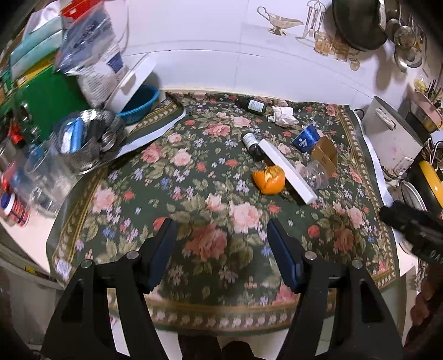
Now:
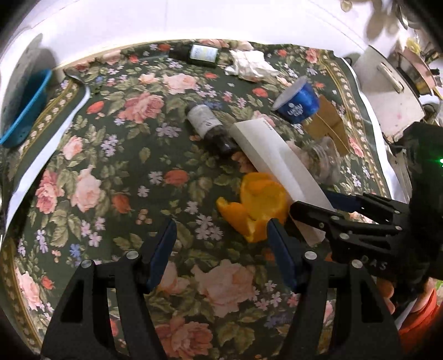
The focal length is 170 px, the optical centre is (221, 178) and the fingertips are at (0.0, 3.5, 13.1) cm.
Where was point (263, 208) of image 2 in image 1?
[272, 176]
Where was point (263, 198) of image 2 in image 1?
[273, 172]
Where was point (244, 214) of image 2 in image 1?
[263, 176]
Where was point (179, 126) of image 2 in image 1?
[237, 143]
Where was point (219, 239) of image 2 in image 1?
[247, 192]
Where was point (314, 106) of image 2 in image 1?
[314, 140]
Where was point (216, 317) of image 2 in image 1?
[233, 231]
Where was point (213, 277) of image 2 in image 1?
[239, 208]
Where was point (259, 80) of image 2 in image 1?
[287, 126]
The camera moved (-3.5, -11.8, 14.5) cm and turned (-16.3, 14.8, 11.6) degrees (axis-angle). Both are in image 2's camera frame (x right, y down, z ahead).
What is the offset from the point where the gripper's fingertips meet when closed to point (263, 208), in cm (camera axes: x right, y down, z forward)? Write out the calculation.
Same point in image 1: (272, 176)
Lens distortion: small
Without the rotation = (272, 176) rotated by (16.3, -14.8, -11.6) degrees = (222, 121)
Parallax in y = 121 − 208 = -87 px
Pixels from centre = 121 − 178 = -57 px
Depth = (focal length × move down − pixels from centre × move ahead) ÷ parallax = (170 × (-11.8) − (-57) × 14.5) ÷ (-87) = (-2006 − (-826.5)) ÷ (-87) = -1179.5 ÷ (-87) = 13.6 cm
Right of the camera = (x − centre x) × depth ÷ focal length = (263 − 221) × 13.6 ÷ 170 = 3.4 cm
Down from the camera = (y − centre y) × depth ÷ focal length = (208 − 178) × 13.6 ÷ 170 = 2.4 cm
From the fingertips = (right, down, depth) − fingertips = (3.4, 2.4, 13.6) − (0.0, 3.5, 13.1) = (3.4, -1.1, 0.5) cm
Between the fingers? maybe
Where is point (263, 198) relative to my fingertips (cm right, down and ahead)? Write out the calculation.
Same point in image 1: (273, 172)
Lens distortion: small
Without the rotation = (273, 172) rotated by (16.3, -14.8, -11.6) degrees = (222, 117)
Parallax in y = 117 − 198 = -81 px
Pixels from centre = 117 − 178 = -61 px
Depth = (focal length × move down − pixels from centre × move ahead) ÷ parallax = (170 × (-11.8) − (-61) × 14.5) ÷ (-81) = (-2006 − (-884.5)) ÷ (-81) = -1121.5 ÷ (-81) = 13.8 cm
Right of the camera = (x − centre x) × depth ÷ focal length = (263 − 221) × 13.8 ÷ 170 = 3.4 cm
Down from the camera = (y − centre y) × depth ÷ focal length = (198 − 178) × 13.8 ÷ 170 = 1.6 cm
From the fingertips = (right, down, depth) − fingertips = (3.4, 1.6, 13.8) − (0.0, 3.5, 13.1) = (3.4, -1.9, 0.7) cm
Between the fingers? maybe
